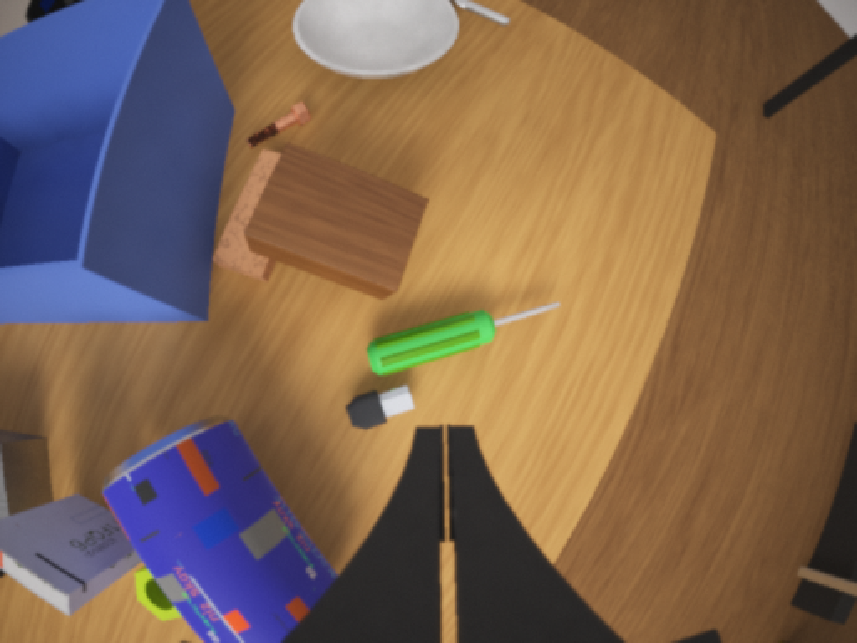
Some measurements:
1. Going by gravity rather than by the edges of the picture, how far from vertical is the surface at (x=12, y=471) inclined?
0°
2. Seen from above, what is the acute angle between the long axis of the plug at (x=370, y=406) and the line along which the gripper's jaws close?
17°
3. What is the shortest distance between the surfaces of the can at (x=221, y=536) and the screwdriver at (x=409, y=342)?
7.0 cm
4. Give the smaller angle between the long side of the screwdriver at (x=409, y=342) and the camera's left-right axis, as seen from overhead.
17°
